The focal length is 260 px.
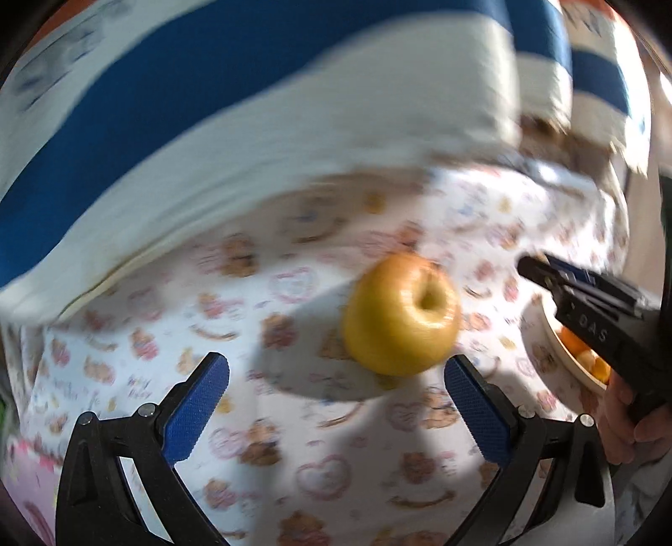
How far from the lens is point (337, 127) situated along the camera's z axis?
0.076 meters

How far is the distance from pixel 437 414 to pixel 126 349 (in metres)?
0.276

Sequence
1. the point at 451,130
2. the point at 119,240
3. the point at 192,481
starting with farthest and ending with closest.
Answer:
the point at 192,481, the point at 119,240, the point at 451,130

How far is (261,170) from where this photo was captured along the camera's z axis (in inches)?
3.61

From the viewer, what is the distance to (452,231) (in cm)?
20.4

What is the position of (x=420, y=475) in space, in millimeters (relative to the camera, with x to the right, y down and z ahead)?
(55, 125, 124)

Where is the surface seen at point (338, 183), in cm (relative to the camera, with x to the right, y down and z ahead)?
(0.3, -6.5, 16.4)

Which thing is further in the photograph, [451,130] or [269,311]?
[269,311]

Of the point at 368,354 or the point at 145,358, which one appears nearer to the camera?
the point at 368,354

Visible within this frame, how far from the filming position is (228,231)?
16.7 centimetres

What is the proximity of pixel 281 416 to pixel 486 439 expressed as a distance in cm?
14.4

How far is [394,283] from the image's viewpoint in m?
0.162

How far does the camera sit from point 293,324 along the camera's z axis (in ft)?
0.705

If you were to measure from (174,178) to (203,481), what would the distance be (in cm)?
18.2

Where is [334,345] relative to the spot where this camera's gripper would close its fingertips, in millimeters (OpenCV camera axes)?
(0, 21, 86)

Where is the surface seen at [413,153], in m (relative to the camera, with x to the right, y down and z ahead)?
(0.024, -0.038, 0.069)

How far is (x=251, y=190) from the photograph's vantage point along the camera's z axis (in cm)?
9.5

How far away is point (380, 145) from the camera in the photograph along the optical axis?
0.236ft

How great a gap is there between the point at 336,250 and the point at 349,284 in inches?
1.36

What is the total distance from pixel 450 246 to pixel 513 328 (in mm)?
118

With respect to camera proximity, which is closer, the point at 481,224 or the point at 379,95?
the point at 379,95

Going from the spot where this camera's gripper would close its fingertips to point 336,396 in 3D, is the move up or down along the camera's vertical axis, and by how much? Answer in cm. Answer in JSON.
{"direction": "down", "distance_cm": 5.3}

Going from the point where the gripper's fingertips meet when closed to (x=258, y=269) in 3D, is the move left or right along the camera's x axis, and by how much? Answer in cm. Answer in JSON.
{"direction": "left", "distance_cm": 5.7}

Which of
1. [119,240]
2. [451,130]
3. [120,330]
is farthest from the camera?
[120,330]

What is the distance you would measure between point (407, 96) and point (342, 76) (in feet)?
0.076

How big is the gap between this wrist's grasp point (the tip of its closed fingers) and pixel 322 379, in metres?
0.078

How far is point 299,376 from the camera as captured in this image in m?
0.197
